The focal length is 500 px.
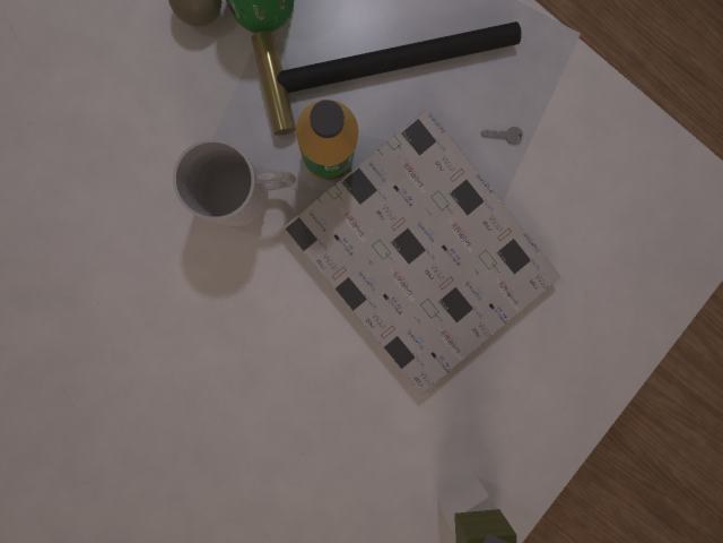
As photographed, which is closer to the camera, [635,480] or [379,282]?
[379,282]

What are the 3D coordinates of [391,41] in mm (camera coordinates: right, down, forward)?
(36, -273, 598)

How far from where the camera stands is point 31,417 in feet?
1.93

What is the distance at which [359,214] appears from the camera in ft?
1.89

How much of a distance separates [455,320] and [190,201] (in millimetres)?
321

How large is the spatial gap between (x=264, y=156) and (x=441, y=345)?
0.30 m

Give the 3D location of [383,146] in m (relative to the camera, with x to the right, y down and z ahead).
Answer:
(0.025, -0.143, 0.576)

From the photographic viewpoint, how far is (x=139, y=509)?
0.60 metres

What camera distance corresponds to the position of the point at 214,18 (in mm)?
560

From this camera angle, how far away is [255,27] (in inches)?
22.37

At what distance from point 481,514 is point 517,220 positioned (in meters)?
0.34

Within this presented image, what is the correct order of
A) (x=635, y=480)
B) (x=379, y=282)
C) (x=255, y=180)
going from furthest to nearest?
(x=635, y=480) → (x=379, y=282) → (x=255, y=180)

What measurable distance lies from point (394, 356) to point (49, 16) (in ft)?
1.82

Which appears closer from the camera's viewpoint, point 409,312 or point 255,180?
point 255,180

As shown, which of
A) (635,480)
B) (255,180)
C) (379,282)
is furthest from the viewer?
(635,480)

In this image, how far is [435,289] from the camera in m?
0.59

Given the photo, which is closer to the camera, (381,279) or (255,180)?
(255,180)

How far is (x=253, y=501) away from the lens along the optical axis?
0.61 m

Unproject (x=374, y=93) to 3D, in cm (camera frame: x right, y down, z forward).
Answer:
(1.5, -21.1, 59.9)

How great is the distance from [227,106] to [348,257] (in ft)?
0.74

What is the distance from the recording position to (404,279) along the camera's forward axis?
583 mm

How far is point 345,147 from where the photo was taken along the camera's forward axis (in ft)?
1.56

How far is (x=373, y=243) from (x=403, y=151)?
0.11 metres
